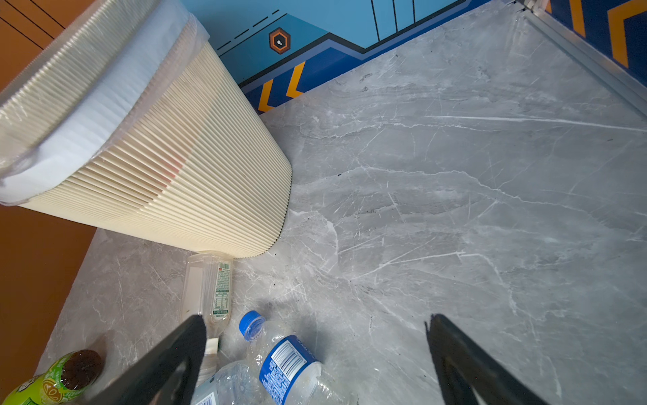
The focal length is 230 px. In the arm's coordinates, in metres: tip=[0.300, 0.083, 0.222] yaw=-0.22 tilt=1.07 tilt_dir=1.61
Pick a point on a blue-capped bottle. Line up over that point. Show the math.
Blue-capped bottle: pixel (295, 378)
Spot straight below the gripper: (392, 335)
Offset right in the image: about -0.093 m
Offset up in the image: about -0.035 m
Image right, in the arm's axes = (cos(yaw), sin(yaw)) = (cos(-0.22), sin(-0.22)) = (0.976, -0.218)
Image up, in the arm's axes = (-sin(yaw), cos(yaw)) = (0.218, 0.976)
Move = offset right * image right + offset up * image up = -0.093 * (0.976, -0.218) + (-0.035) * (0.218, 0.976) = (-0.098, -0.014) m
New position = tip + move = (0.300, 0.083) + (-0.098, -0.014) = (0.202, 0.069) m
Length of the move = sqrt((-0.098)^2 + (-0.014)^2) = 0.099 m
Lined up before moving (within 0.02 m)? 0.099 >= 0.02, so no
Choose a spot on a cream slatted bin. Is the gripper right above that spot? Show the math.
Cream slatted bin: pixel (185, 182)
Spot straight below the gripper: (392, 335)
Offset right in the image: about -0.151 m
Offset up in the image: about 0.126 m
Image right, in the arm's axes = (cos(yaw), sin(yaw)) = (cos(-0.22), sin(-0.22)) = (0.976, -0.218)
Image up, in the arm's axes = (-sin(yaw), cos(yaw)) = (0.218, 0.976)
Move = offset right * image right + offset up * image up = -0.151 * (0.976, -0.218) + 0.126 * (0.218, 0.976) = (-0.120, 0.156) m
New position = tip + move = (0.300, 0.083) + (-0.120, 0.156) = (0.180, 0.239) m
Length of the move = sqrt((-0.120)^2 + 0.156^2) = 0.197 m
Lined up (within 0.02 m)? 0.197 >= 0.02, so no
